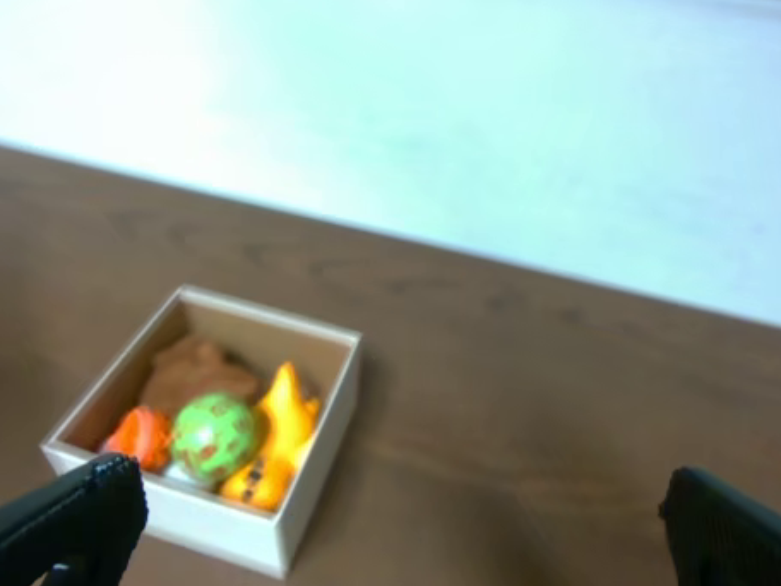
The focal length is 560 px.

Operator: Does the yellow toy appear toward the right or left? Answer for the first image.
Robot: left
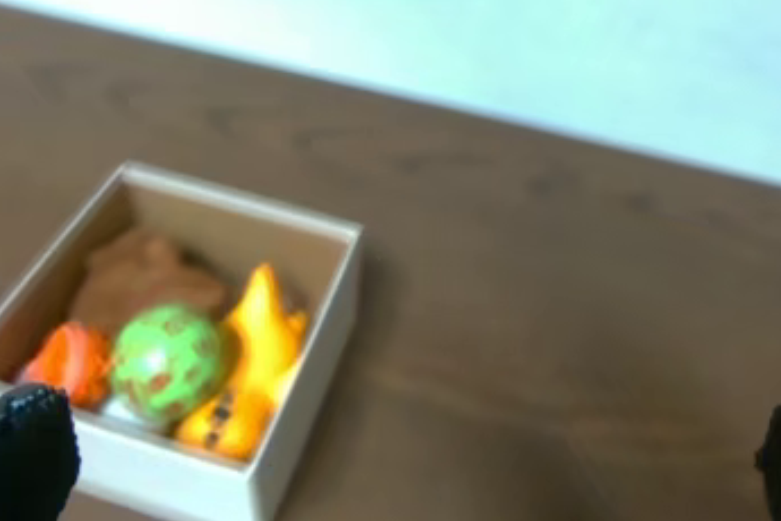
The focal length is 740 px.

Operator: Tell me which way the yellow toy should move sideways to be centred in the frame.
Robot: right
